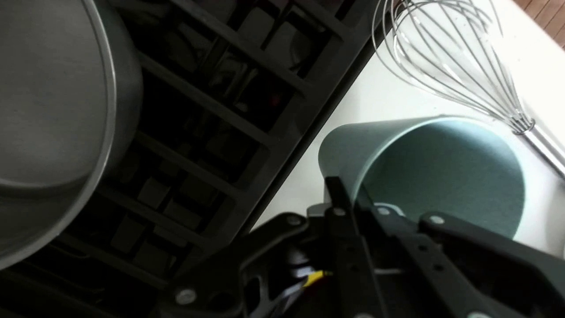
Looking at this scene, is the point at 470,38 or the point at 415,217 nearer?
the point at 415,217

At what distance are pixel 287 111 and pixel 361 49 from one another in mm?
85

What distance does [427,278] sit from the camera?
8.4 centimetres

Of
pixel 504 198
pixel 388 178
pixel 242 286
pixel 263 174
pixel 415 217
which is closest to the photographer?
pixel 242 286

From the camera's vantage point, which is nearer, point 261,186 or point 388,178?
point 388,178

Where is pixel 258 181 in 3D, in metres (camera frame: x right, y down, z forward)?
(-0.021, 0.017, 0.264)

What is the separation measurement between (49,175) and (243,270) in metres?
0.216

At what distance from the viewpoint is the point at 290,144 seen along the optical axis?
10.25 inches

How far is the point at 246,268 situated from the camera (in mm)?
95

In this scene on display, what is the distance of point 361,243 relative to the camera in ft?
0.326

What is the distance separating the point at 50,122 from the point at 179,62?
10.4cm

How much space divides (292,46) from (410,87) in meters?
0.114

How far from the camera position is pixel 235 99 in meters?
0.281

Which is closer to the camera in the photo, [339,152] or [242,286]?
[242,286]

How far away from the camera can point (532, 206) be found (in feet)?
1.089

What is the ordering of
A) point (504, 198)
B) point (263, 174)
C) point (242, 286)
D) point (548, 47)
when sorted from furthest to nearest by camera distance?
point (548, 47) → point (263, 174) → point (504, 198) → point (242, 286)

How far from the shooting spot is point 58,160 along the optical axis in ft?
0.775

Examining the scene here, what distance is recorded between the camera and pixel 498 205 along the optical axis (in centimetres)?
16.6

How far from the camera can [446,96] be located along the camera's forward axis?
0.297 metres

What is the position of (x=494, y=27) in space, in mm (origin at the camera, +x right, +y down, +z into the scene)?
(188, -120, 291)

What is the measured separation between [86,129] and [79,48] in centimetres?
5.6

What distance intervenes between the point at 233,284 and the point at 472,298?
59 millimetres

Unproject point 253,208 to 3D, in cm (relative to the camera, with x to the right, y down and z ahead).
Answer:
(-2.6, 4.0, 27.1)
